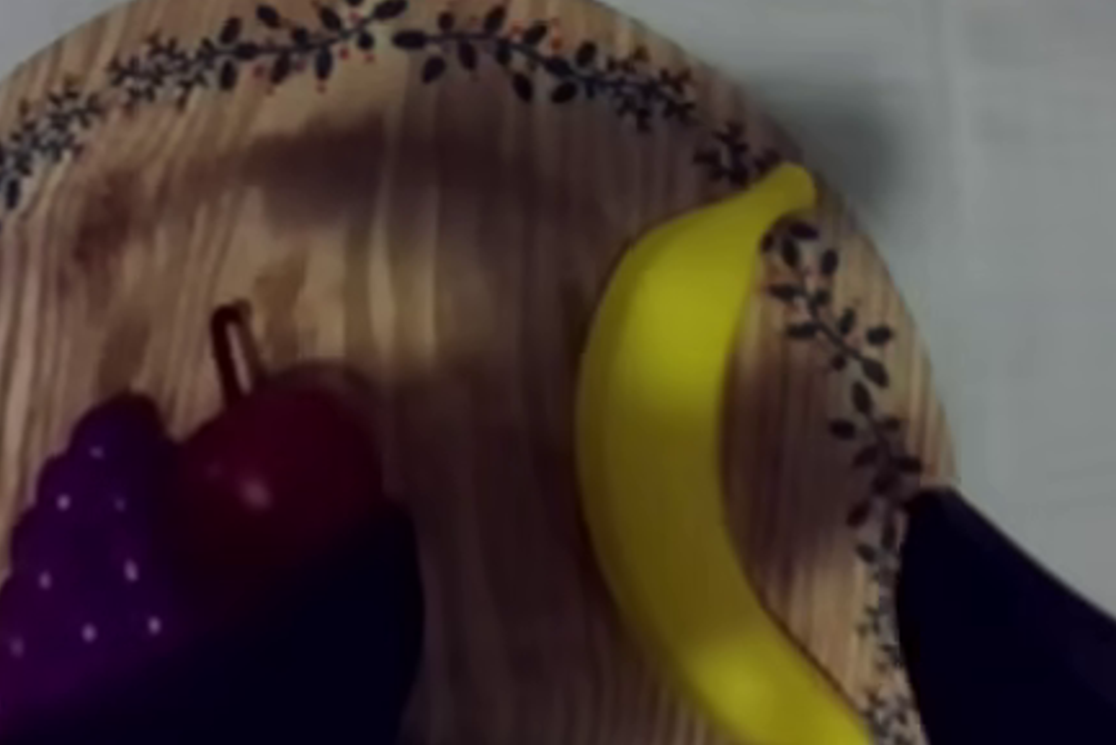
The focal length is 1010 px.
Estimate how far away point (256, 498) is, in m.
0.182
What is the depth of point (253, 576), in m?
0.184
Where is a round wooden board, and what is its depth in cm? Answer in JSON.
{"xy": [369, 140], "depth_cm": 22.9}
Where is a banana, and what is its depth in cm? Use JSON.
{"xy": [650, 377], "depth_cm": 21.6}
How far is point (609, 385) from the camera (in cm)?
21.6
